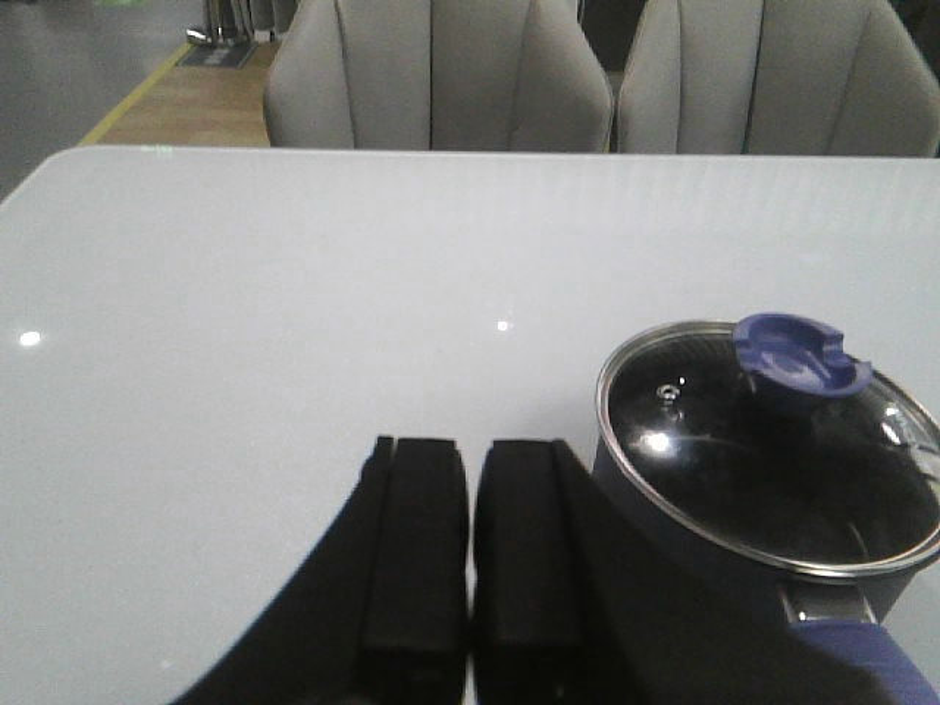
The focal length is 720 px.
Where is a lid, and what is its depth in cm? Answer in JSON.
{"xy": [785, 451], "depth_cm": 33.7}
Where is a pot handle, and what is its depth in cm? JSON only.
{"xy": [862, 645], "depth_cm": 27.9}
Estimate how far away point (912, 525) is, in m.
0.32
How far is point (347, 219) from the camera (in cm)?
72.1
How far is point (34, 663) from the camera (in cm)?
34.4
